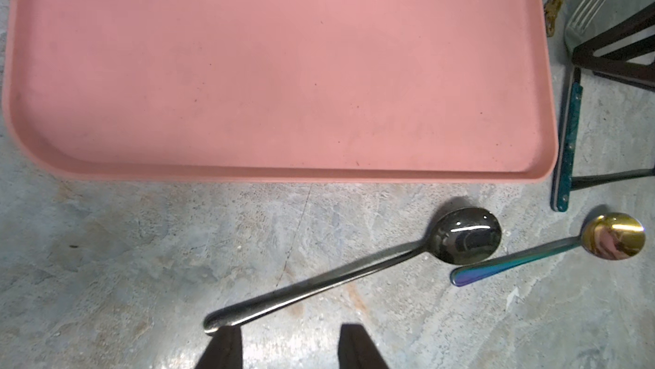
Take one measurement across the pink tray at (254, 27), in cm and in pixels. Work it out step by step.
True size ≈ 38.9 cm
Opposite edges: (9, 29), (544, 29)
Size in pixels = 544 - 9 = 535 px
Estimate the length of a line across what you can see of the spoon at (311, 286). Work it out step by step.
True size ≈ 20.6 cm
Opposite edges: (203, 323), (499, 224)
Size in pixels = √((499 - 203)² + (323 - 224)²) = 312 px
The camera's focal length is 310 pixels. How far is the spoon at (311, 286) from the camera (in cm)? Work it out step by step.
Distance from the camera = focal length × true size / size in pixels = 310 × 20.6 / 312 = 20.5 cm
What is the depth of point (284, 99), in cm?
19.7
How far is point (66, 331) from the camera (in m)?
0.15
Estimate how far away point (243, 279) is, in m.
0.18
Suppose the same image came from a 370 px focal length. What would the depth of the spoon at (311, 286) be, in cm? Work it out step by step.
Distance from the camera = focal length × true size / size in pixels = 370 × 20.6 / 312 = 24.4 cm
